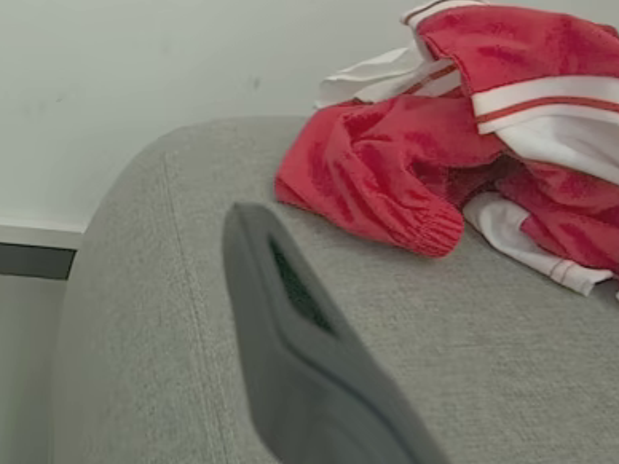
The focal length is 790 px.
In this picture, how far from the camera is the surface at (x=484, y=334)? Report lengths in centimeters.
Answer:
~34.0 centimeters
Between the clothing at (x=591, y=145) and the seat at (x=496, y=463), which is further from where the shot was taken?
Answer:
the clothing
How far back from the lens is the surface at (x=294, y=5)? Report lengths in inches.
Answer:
~27.7 inches
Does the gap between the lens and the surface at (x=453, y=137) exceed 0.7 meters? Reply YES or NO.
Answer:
NO
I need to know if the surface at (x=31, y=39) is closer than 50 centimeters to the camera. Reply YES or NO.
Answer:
NO
